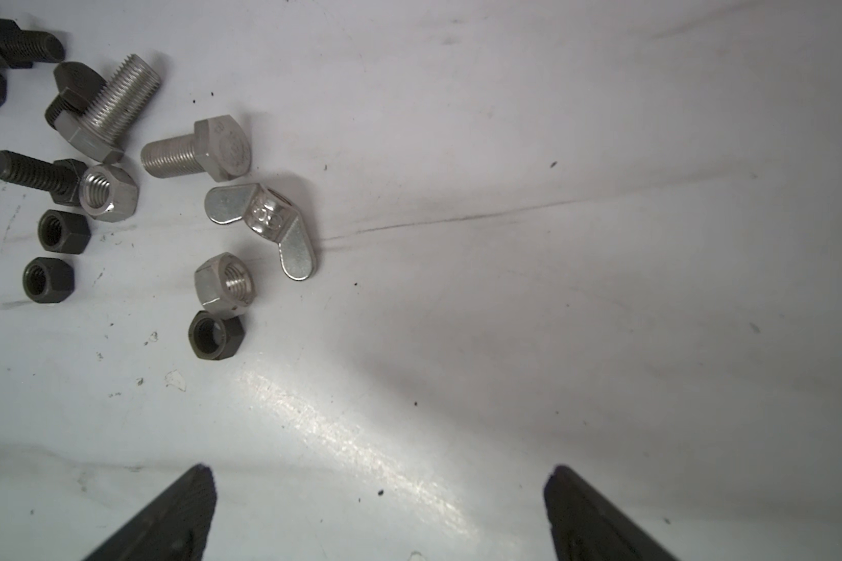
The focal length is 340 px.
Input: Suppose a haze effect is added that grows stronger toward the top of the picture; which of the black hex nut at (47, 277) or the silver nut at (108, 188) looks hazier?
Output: The silver nut.
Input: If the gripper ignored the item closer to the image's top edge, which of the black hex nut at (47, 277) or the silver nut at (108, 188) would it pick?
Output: The black hex nut.
